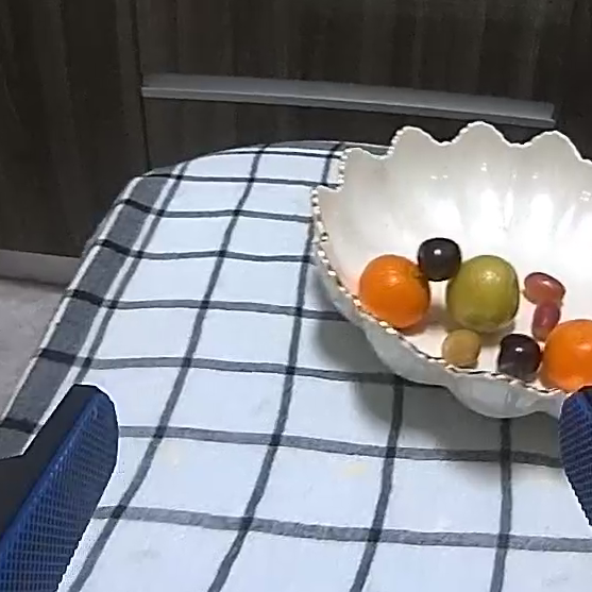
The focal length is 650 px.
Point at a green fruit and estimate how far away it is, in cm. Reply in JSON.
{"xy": [484, 293], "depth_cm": 37.6}
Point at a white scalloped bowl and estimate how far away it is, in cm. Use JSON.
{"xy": [543, 207], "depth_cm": 49.9}
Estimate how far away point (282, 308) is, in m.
0.42
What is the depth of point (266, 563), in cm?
26.5
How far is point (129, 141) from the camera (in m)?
0.95
